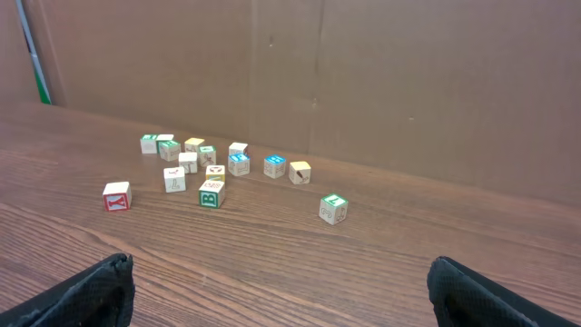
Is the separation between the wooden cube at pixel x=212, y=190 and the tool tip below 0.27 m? no
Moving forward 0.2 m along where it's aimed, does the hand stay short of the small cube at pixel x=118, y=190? yes
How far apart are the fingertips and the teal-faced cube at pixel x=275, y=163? 0.438 m
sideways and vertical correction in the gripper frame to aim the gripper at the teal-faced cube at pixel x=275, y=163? left by 0.025 m, then down by 0.150 m
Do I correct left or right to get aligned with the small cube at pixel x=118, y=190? left
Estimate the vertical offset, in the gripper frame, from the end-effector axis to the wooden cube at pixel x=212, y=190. down by 0.146 m
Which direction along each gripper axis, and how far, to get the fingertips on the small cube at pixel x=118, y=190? left by 0.243 m, then down by 0.137 m, then forward by 0.288 m
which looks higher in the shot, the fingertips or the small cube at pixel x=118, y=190 the small cube at pixel x=118, y=190
